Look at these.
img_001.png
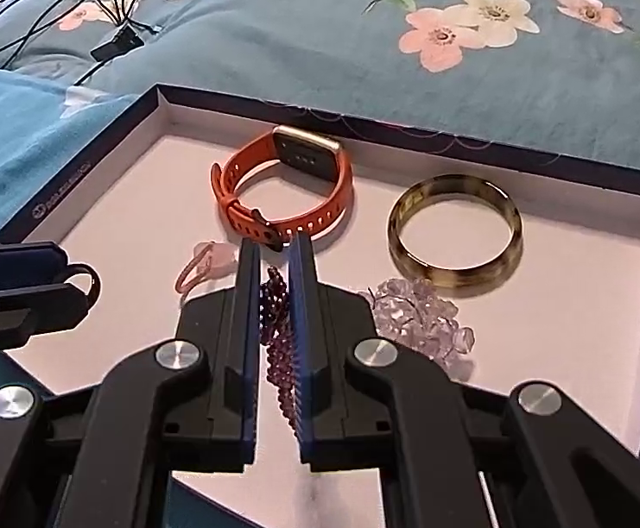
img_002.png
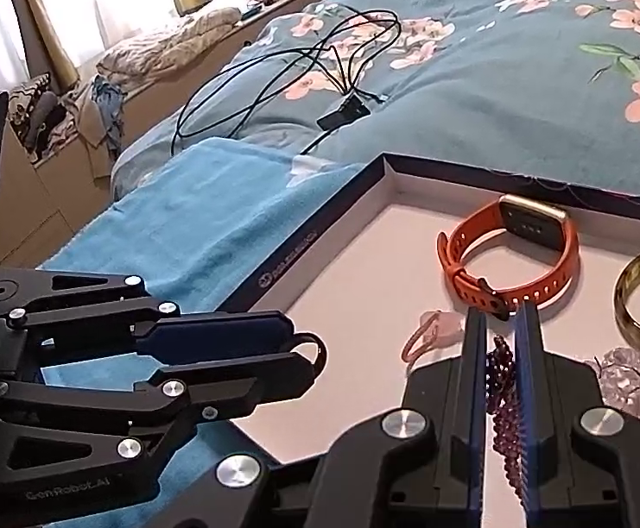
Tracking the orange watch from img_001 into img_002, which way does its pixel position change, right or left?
Right

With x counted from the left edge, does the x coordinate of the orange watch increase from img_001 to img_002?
Yes

